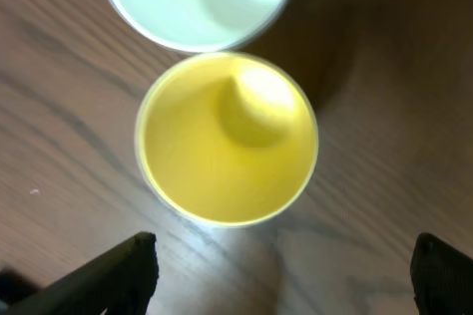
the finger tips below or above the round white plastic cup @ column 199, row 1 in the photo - Below
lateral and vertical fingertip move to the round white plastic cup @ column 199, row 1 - Left 4.7 centimeters; up 6.0 centimeters
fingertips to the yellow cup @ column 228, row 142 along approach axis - 11.4 centimeters
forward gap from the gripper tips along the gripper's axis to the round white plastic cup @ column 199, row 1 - 13.5 centimeters
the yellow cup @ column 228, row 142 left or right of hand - Left
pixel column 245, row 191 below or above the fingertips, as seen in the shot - Above
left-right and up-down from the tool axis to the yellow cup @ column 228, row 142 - Left 3.3 centimeters; down 2.3 centimeters
